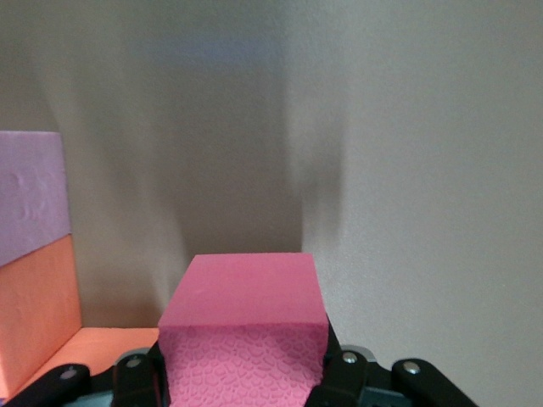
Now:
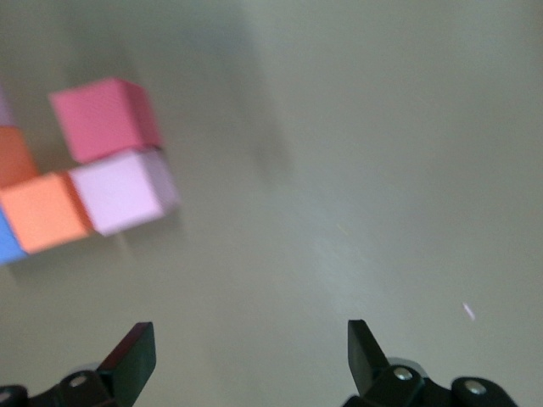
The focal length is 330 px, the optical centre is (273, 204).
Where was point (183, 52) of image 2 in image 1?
[396, 222]
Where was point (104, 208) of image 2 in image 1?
out of view
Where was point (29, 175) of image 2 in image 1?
[73, 324]
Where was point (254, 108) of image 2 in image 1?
[464, 332]
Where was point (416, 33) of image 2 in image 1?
out of view
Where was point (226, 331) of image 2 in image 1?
out of view
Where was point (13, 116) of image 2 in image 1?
[80, 224]
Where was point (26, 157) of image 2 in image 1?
[77, 290]
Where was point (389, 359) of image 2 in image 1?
on the gripper
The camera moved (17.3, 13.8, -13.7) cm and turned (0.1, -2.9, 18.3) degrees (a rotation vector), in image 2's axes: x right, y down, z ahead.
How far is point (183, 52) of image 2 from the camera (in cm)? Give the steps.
Same point in image 1: (396, 222)
Lens distortion: small
Without the rotation = (396, 222) rotated by (-0.1, 2.9, -18.3) degrees = (415, 180)
Parallax in x = 415 - 183 = 232 px
Pixels from centre = 415 - 273 = 142 px
Depth = (focal length * move right - pixels from centre * move ahead) / parallax = (330 * 17.3 - 142 * (-13.7)) / 232 = (5709 - (-1945.4)) / 232 = 7654.4 / 232 = 33.0 cm
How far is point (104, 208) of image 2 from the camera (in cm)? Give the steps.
Same point in image 1: out of view, so can't triangulate
Depth by eye: about 29.6 cm
